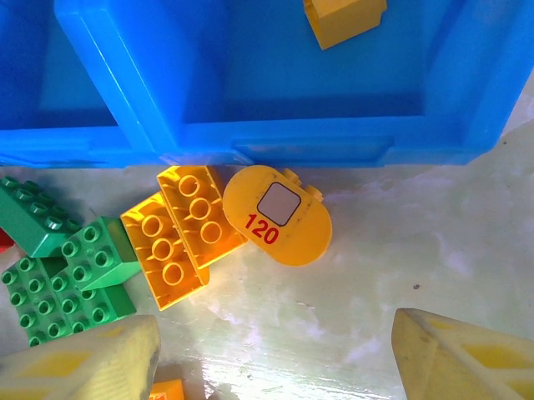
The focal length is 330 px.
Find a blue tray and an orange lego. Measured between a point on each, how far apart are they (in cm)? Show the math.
Blue tray: pixel (203, 81), depth ≈ 18.4 cm
Orange lego: pixel (173, 278), depth ≈ 19.2 cm
Gap across the image ≈ 11.6 cm
Depth gap = 19.2 − 18.4 = 0.8 cm
Straight-line distance = √(gap across the image² + depth gap²) = √(11.6² + 0.8²) = 11.6 cm
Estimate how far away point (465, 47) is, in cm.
13.3
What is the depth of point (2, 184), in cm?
21.7
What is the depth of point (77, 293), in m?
0.20
